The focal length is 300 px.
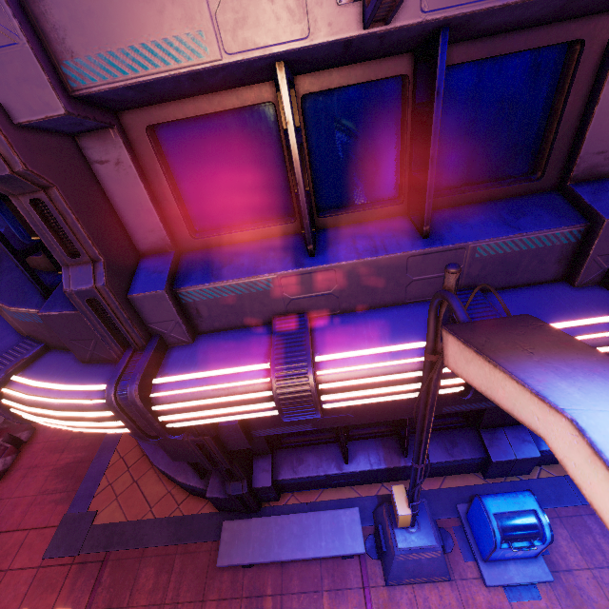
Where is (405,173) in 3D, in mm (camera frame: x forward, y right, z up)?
(3057, 1017, 1313)

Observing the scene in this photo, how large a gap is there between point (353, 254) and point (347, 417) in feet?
9.24

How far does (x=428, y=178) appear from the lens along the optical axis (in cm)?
271

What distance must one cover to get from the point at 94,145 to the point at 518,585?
814cm

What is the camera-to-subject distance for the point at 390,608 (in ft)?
16.0

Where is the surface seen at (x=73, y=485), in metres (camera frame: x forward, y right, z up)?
(7.32, -5.55, -4.36)

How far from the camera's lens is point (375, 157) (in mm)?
3115

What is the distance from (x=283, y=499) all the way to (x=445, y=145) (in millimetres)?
6810

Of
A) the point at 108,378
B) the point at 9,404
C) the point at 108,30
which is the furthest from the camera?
the point at 9,404

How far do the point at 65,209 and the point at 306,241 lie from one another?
2055 mm

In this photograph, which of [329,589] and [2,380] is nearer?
[2,380]

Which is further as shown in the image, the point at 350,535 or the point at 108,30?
the point at 350,535

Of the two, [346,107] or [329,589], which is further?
[329,589]

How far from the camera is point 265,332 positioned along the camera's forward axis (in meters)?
3.41

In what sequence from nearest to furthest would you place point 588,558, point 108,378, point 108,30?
point 108,30 < point 108,378 < point 588,558

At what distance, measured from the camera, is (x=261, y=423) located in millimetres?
4773

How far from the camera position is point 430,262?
10.1 ft

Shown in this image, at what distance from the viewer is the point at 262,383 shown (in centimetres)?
294

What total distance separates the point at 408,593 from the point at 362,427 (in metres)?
2.59

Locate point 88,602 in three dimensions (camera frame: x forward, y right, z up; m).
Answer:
(5.54, -3.92, -5.43)

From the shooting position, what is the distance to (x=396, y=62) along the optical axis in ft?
8.23

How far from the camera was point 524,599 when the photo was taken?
4.71 metres

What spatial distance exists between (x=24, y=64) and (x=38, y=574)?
8.71 m
